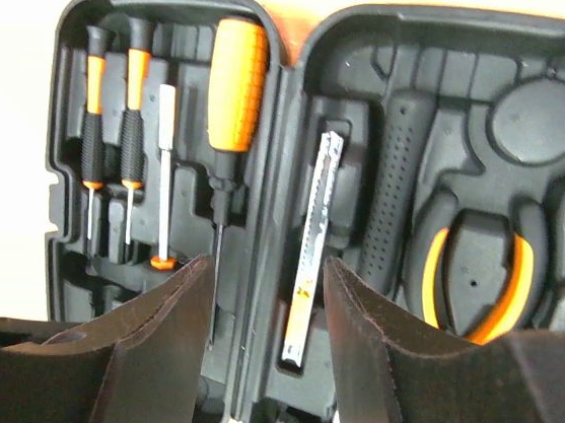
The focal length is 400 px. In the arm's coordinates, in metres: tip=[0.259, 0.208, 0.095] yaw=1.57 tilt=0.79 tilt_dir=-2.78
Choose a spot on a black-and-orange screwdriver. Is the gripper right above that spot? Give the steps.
Black-and-orange screwdriver: at (140, 26)
Spot straight below the gripper: (309, 237)
Offset right in the image ~ -0.096 m
Offset up in the image ~ 0.111 m
Image right, in the arm's axes = (cos(yaw), sin(yaw)) = (cos(1.57), sin(1.57)) = (0.001, 1.000)
Image up, in the arm's axes = (-sin(yaw), cos(yaw)) = (-1.000, 0.001)
Move = offset right * image right + offset up * image up = -0.096 * (0.001, 1.000) + 0.111 * (-1.000, 0.001) = (-0.111, -0.096) m
Goal = tip + move = (0.259, 0.208) + (-0.111, -0.096) = (0.148, 0.112) m
Distance to move = sqrt((-0.111)**2 + (-0.096)**2) = 0.147 m
Lined up (within 0.02 m)? 0.147 >= 0.02, so no
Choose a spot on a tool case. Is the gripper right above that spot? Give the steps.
Tool case: at (472, 115)
Spot straight below the gripper: (309, 237)
Offset right in the image ~ 0.073 m
Offset up in the image ~ 0.060 m
Image right, in the arm's axes = (cos(yaw), sin(yaw)) = (cos(1.57), sin(1.57)) = (0.001, 1.000)
Image up, in the arm's axes = (-sin(yaw), cos(yaw)) = (-1.000, 0.001)
Move = offset right * image right + offset up * image up = 0.073 * (0.001, 1.000) + 0.060 * (-1.000, 0.001) = (-0.060, 0.073) m
Goal = tip + move = (0.259, 0.208) + (-0.060, 0.073) = (0.199, 0.281) m
Distance to move = sqrt((-0.060)**2 + 0.073**2) = 0.094 m
Lined up (within 0.02 m)? 0.094 >= 0.02, so no
